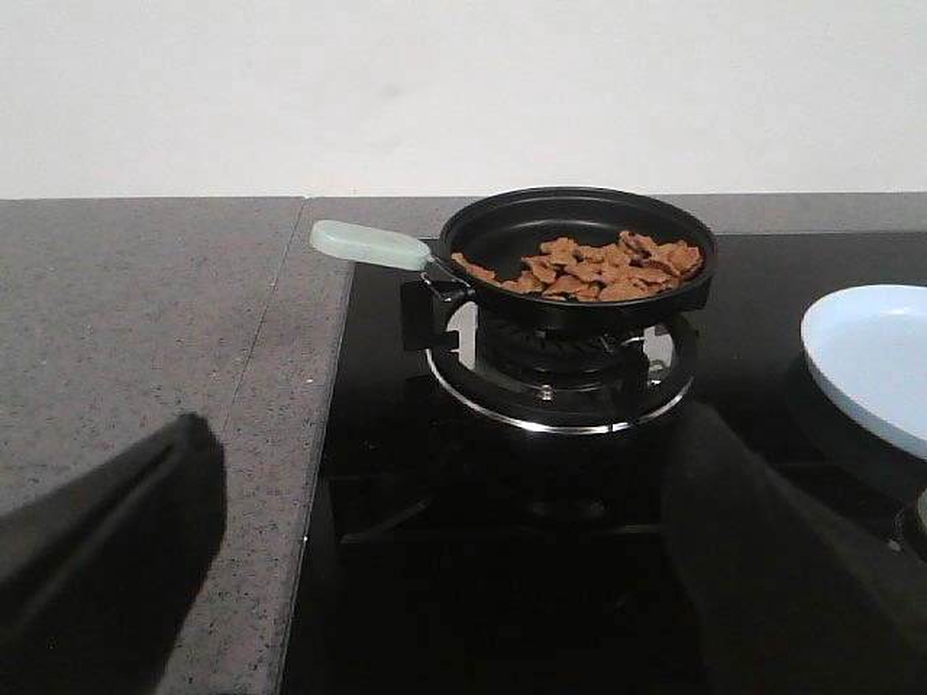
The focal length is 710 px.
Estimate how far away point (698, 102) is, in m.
0.67
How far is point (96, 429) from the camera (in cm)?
41.9
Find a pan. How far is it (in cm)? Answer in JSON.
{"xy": [503, 228], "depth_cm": 48.6}
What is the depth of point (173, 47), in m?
0.62
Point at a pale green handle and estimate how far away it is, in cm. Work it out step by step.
Location: (352, 242)
Edges: (310, 234), (431, 256)
Size in the image = sqrt((431 - 310)**2 + (256 - 234)**2) = 123 px
Real size ~ 6.5 cm
Distance = focal length * real size / size in the image = 710 * 6.5 / 123 = 37.5 cm
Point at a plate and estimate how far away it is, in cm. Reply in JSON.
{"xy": [863, 333], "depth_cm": 48.7}
